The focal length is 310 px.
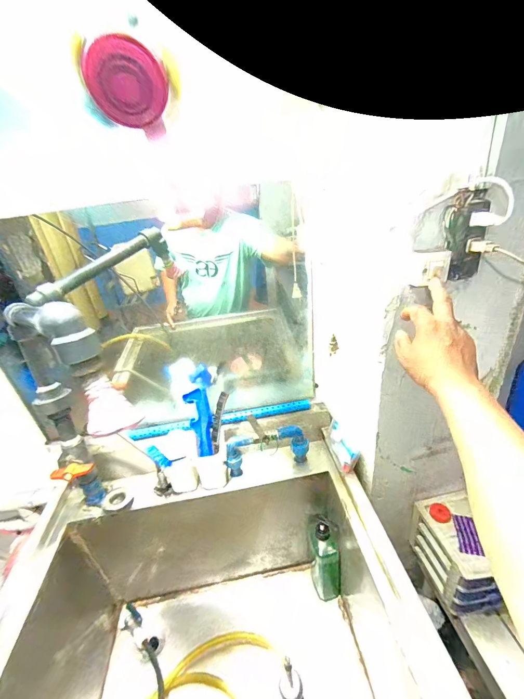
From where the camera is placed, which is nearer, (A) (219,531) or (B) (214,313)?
(A) (219,531)

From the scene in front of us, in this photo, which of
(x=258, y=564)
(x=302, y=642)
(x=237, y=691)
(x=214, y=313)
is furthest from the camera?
(x=214, y=313)

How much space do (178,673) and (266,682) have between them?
206mm

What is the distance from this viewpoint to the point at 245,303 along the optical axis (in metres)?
1.524

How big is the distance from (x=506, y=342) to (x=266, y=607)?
2.889ft

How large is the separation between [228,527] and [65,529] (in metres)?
0.525

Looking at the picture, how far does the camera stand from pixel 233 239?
1.312 m

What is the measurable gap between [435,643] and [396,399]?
14.98 inches

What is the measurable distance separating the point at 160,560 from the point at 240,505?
29.0 centimetres

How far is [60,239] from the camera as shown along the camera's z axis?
2.149 meters

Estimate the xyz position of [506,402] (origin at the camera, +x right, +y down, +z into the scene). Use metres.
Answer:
(0.690, 0.149, 0.865)

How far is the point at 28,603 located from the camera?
0.544m

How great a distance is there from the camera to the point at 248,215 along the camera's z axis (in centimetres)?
128.7

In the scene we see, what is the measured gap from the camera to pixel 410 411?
0.643 meters

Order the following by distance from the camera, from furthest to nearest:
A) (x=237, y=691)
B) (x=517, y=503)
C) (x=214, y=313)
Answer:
(x=214, y=313) → (x=237, y=691) → (x=517, y=503)

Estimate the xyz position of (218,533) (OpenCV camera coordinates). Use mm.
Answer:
(-147, 615, 1023)

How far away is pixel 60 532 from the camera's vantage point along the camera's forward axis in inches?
26.23

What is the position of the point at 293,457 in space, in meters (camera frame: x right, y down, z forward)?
(0.081, 0.274, 0.774)

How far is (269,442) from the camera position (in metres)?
0.709

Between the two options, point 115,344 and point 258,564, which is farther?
point 115,344

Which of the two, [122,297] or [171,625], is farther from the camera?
[122,297]

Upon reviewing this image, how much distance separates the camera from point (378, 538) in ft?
1.826

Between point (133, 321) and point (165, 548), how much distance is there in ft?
6.711
